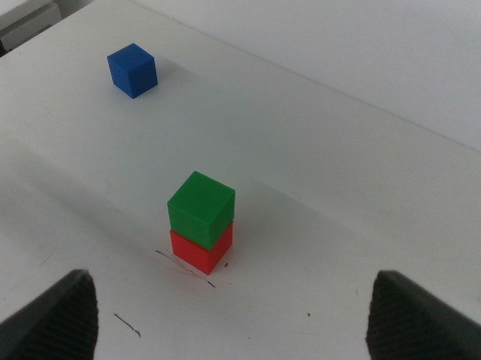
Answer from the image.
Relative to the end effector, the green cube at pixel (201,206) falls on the left.
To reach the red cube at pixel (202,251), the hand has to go left.
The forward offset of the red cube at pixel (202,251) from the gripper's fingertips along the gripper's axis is 31.9 cm.
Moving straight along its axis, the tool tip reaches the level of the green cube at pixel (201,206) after 30.0 cm.
